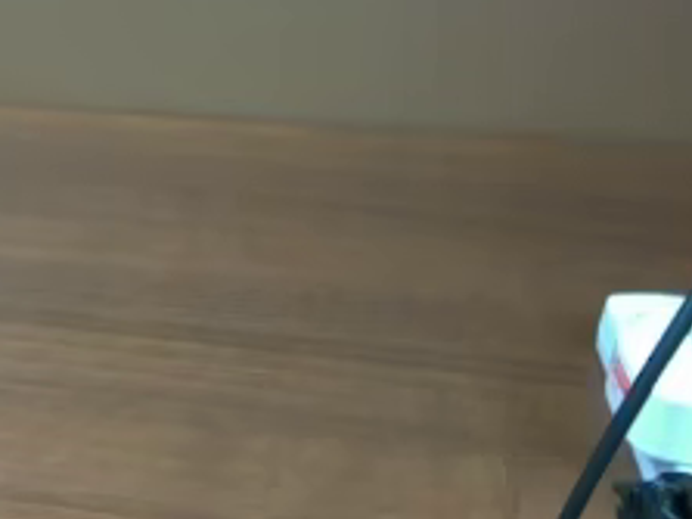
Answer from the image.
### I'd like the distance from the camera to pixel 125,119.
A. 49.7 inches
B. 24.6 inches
B. 24.6 inches

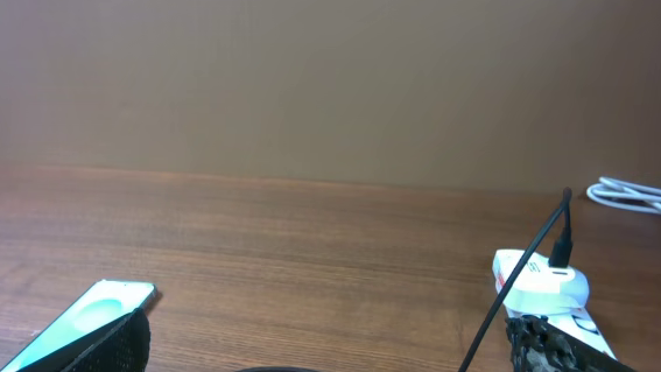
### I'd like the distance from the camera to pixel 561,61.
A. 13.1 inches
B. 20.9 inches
B. 20.9 inches

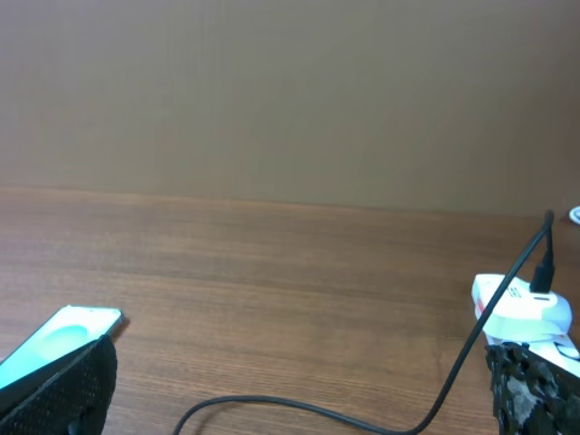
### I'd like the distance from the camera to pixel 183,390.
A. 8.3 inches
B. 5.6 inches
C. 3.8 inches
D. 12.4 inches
D. 12.4 inches

